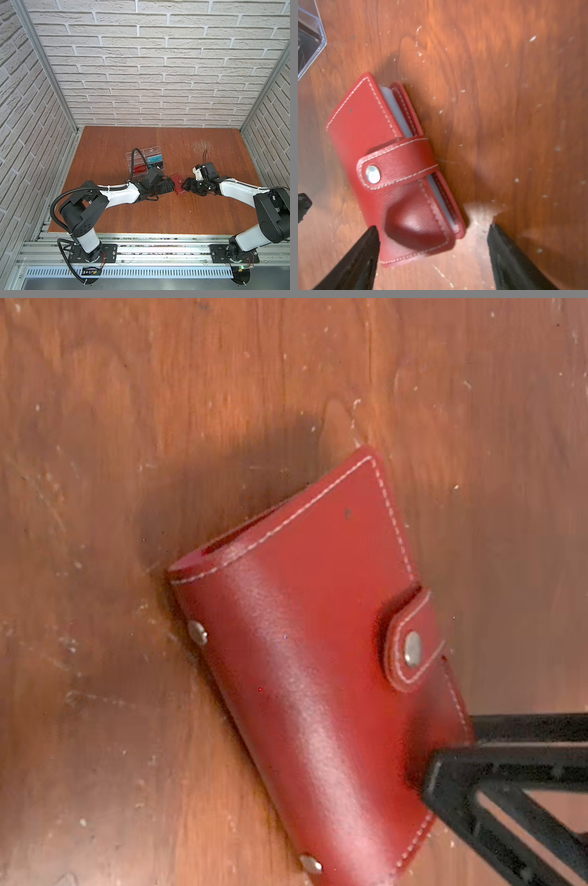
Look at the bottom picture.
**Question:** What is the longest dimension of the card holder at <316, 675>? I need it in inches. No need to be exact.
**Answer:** 4 in

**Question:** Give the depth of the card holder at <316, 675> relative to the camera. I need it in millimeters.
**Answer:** 140 mm

